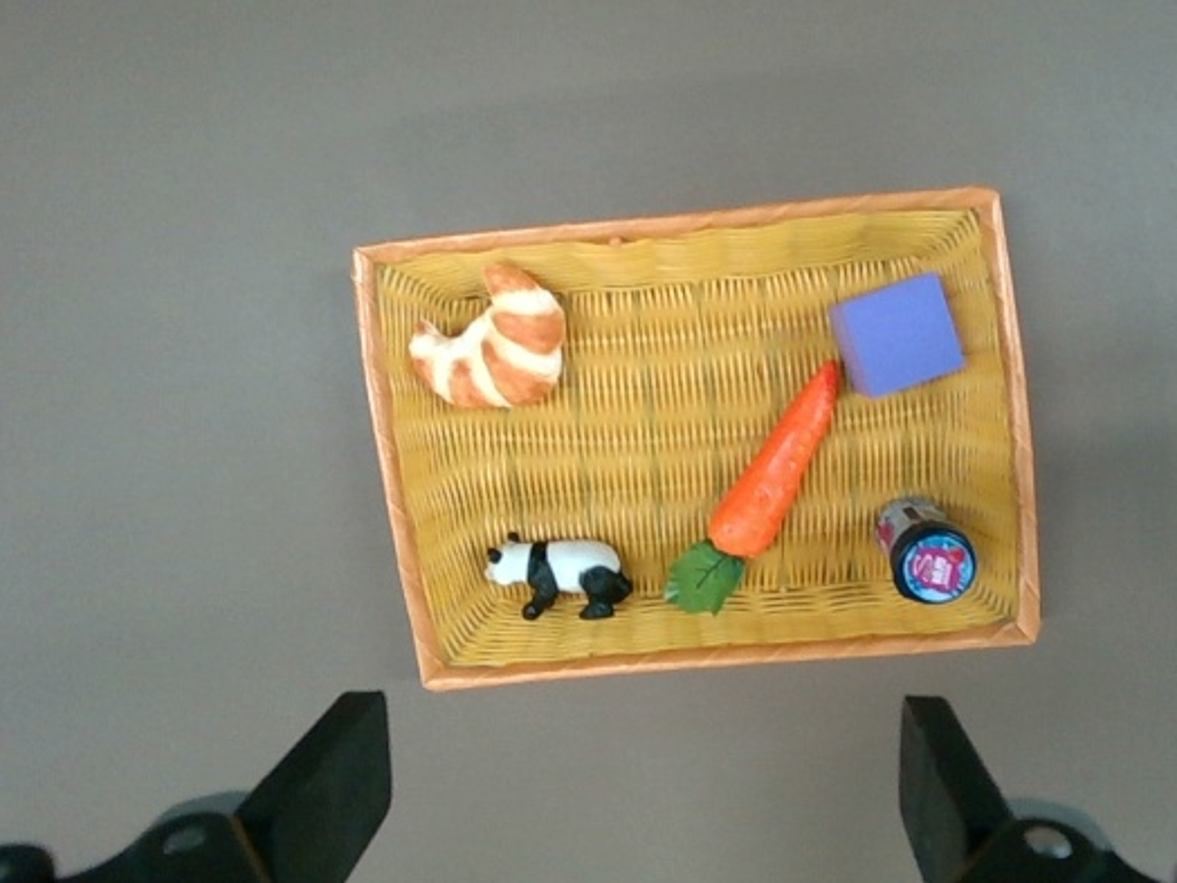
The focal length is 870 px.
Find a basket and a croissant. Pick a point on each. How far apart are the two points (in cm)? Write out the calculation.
Basket: pixel (699, 324), depth ~ 59.0 cm
Croissant: pixel (504, 362), depth ~ 54.8 cm
Difference across the image ~ 12.6 cm
Depth difference = 59.0 - 54.8 = 4.2 cm
Straight-line distance = sqrt(difference across the image**2 + depth difference**2) = sqrt(12.6**2 + 4.2**2) = 13.3 cm
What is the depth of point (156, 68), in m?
0.587
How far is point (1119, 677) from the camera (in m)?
0.609
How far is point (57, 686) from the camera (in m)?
0.630
